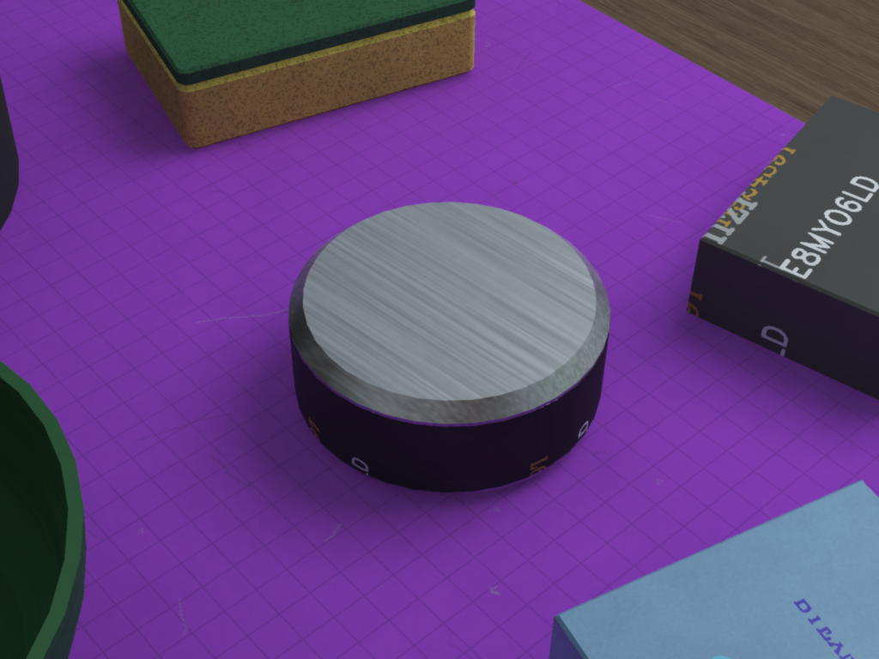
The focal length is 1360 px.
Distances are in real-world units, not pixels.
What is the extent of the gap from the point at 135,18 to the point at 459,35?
0.11 metres

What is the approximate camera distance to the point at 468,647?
31.9 cm

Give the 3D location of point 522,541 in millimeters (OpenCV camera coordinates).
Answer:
(21, 53, 342)

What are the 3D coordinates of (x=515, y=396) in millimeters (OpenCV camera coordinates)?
(19, 16, 331)

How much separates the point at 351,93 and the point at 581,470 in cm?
17.9

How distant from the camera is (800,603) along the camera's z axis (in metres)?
0.30

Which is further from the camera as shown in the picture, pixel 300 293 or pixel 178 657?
pixel 300 293

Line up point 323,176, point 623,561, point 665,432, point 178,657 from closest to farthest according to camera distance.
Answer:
point 178,657 → point 623,561 → point 665,432 → point 323,176

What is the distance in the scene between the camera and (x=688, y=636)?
0.29 meters

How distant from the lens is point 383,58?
0.47 m

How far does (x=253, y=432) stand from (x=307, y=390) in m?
0.03

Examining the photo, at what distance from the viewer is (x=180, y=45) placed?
44.7cm

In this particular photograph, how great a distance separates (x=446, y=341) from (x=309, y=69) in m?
0.15

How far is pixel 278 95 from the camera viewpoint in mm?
459

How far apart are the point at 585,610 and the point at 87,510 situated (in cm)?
13.3

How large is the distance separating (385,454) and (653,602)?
8.0 centimetres

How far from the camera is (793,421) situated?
37.2 cm

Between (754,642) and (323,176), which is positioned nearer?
(754,642)

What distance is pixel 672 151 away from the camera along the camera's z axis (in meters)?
0.46

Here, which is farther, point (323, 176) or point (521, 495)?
point (323, 176)

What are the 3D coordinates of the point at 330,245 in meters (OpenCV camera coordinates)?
(-0.030, -0.023, 0.369)

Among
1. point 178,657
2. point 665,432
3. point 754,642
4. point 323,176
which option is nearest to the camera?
point 754,642

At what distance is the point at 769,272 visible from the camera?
374 mm
